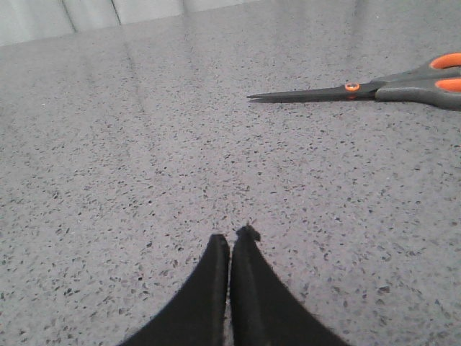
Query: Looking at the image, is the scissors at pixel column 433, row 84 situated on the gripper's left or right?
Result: Right
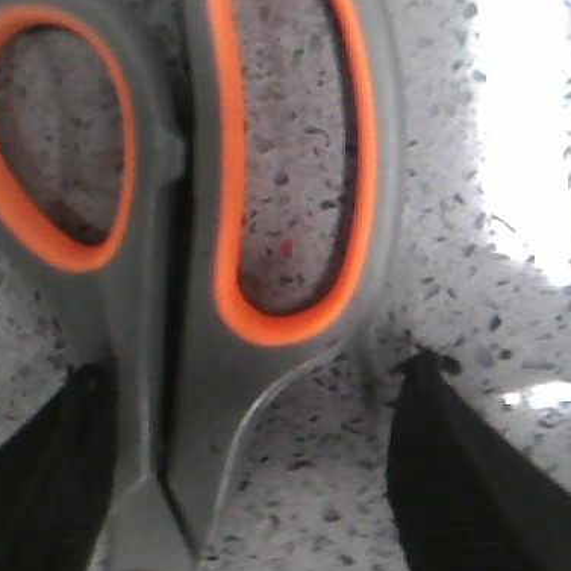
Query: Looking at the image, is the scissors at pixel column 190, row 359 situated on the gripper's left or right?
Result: Left
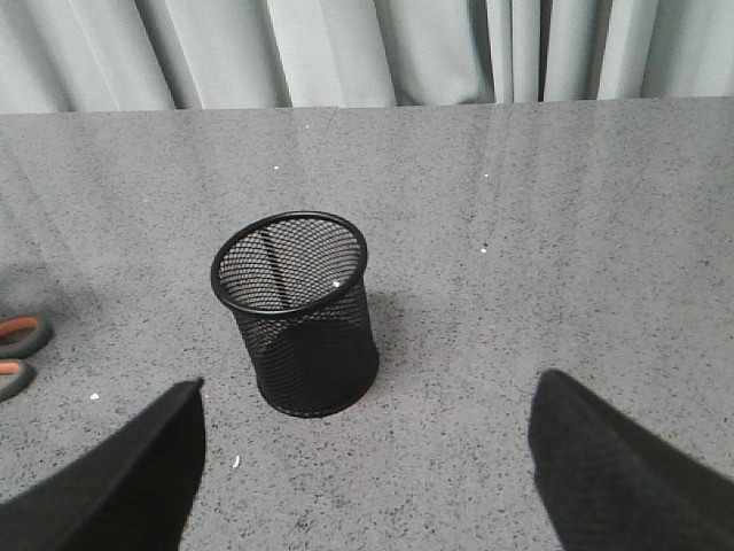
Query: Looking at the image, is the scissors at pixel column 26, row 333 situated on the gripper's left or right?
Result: Left
